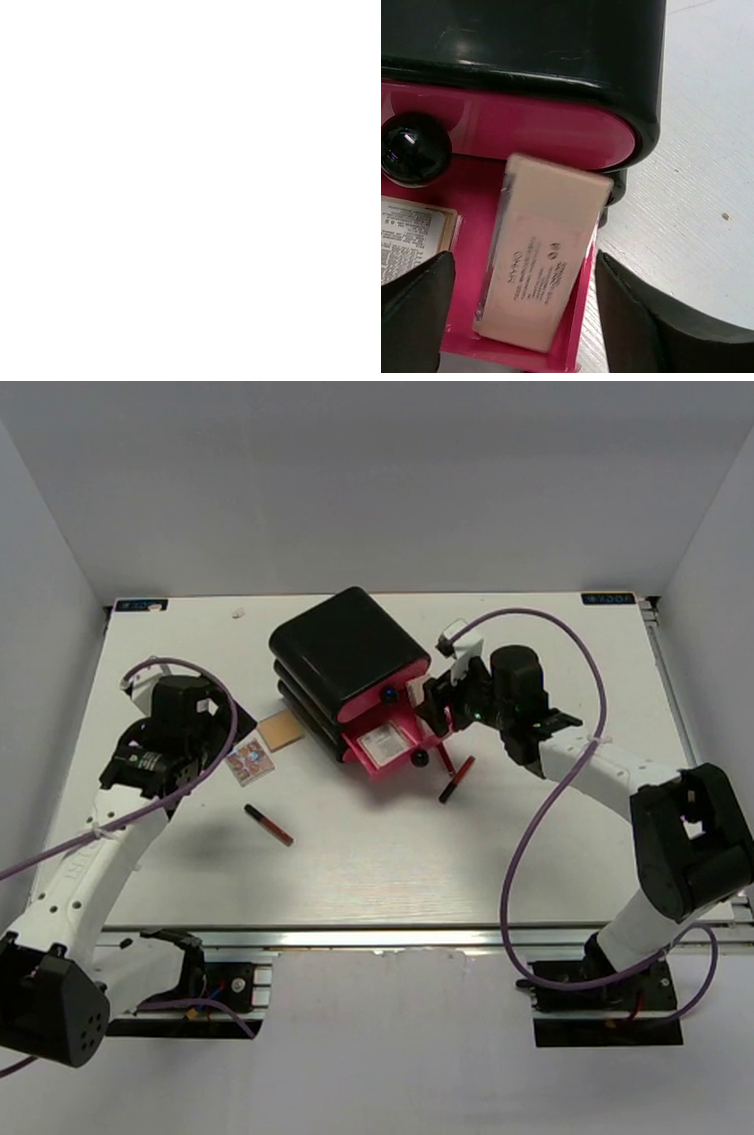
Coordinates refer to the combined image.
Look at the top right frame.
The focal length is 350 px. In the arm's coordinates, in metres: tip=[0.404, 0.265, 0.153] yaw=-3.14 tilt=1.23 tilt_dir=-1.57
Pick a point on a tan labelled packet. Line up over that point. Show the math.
Tan labelled packet: at (386, 244)
Spot straight below the gripper: (526, 273)
Error right in the image ≈ -0.084 m
Error up in the image ≈ 0.021 m
Image right, in the arm's axes = (cos(yaw), sin(yaw)) = (cos(-3.14), sin(-3.14)) = (-1.000, -0.002)
Image up, in the arm's axes = (-sin(yaw), cos(yaw)) = (0.002, -1.000)
Move = error right × image right + error up × image up = -0.084 × (-1.000, -0.002) + 0.021 × (0.002, -1.000) = (0.084, -0.021) m
Goal = tip + move = (0.404, 0.265) + (0.084, -0.021) = (0.488, 0.244) m
Distance to move = √(0.084² + (-0.021)²) = 0.087 m
Lined up to begin with (within 0.02 m)? 0.087 ≥ 0.02, so no
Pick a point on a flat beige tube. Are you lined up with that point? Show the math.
Flat beige tube: at (539, 262)
Spot straight below the gripper: (526, 273)
Error right in the image ≈ 0.006 m
Error up in the image ≈ 0.005 m
Image right, in the arm's axes = (cos(yaw), sin(yaw)) = (cos(-3.14), sin(-3.14)) = (-1.000, -0.002)
Image up, in the arm's axes = (-sin(yaw), cos(yaw)) = (0.002, -1.000)
Move = error right × image right + error up × image up = 0.006 × (-1.000, -0.002) + 0.005 × (0.002, -1.000) = (-0.006, -0.005) m
Goal = tip + move = (0.404, 0.265) + (-0.006, -0.005) = (0.398, 0.260) m
Distance to move = √((-0.006)² + (-0.005)²) = 0.008 m
Lined up (within 0.02 m)? 0.008 < 0.02, so yes
